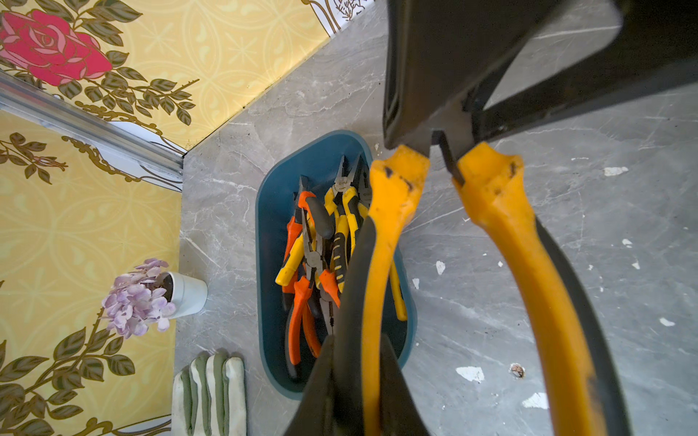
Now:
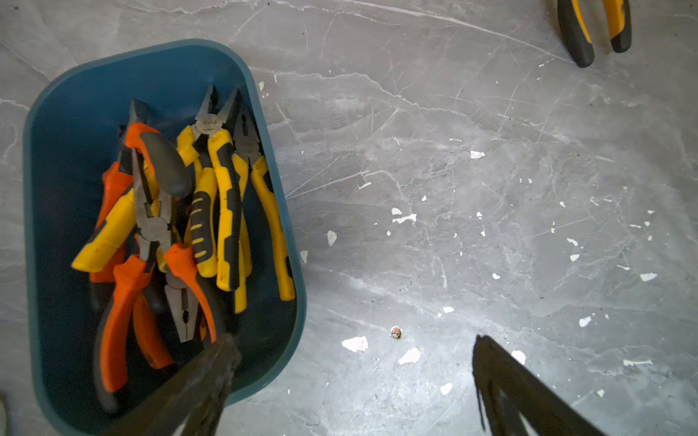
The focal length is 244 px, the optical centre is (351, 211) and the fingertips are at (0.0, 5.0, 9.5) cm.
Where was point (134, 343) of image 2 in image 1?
[304, 336]
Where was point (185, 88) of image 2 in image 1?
[328, 161]
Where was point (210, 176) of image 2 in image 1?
[344, 221]
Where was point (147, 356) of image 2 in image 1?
[310, 347]
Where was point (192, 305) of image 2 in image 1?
[335, 313]
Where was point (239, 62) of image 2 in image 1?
[357, 138]
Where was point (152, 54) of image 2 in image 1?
[310, 147]
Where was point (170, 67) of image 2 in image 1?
[319, 152]
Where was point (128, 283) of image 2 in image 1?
[300, 294]
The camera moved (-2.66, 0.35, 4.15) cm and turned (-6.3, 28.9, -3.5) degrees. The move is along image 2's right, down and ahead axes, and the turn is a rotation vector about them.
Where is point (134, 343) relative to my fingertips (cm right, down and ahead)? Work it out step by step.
Match in image 1: (304, 336)
Lens distortion: small, but non-square pixels can throw off triangulation
Depth by eye ≈ 18.0 cm
Right of the camera ≈ -16.0 cm
Down from the camera ≈ 9.2 cm
Offset = (right, down, depth) - fingertips = (-16.0, 9.2, 18.0) - (0.0, 5.0, 9.5) = (-16.0, 4.2, 8.5) cm
Between the fingers? no
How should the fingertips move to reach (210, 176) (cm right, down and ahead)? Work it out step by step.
Match in image 1: (344, 221)
Lens distortion: small, but non-square pixels can throw off triangulation
Depth by eye ≈ 19.3 cm
Right of the camera ≈ -11.2 cm
Down from the camera ≈ -2.6 cm
Offset = (right, down, depth) - fingertips = (-11.2, -2.6, 19.3) - (0.0, 5.0, 9.5) = (-11.2, -7.6, 9.8) cm
Between the fingers? no
